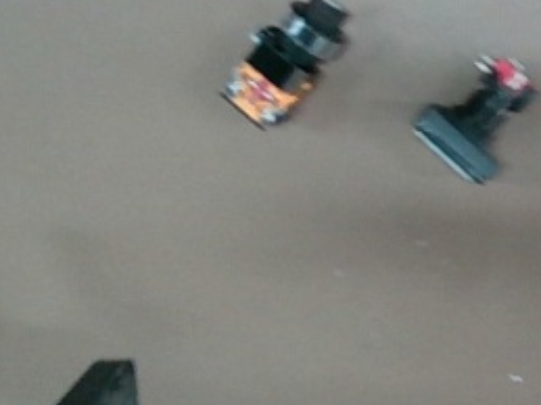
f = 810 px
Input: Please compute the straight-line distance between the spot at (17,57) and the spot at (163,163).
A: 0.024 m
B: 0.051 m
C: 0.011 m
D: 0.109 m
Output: D
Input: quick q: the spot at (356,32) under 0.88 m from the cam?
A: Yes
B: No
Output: A
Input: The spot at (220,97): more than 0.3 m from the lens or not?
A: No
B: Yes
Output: B
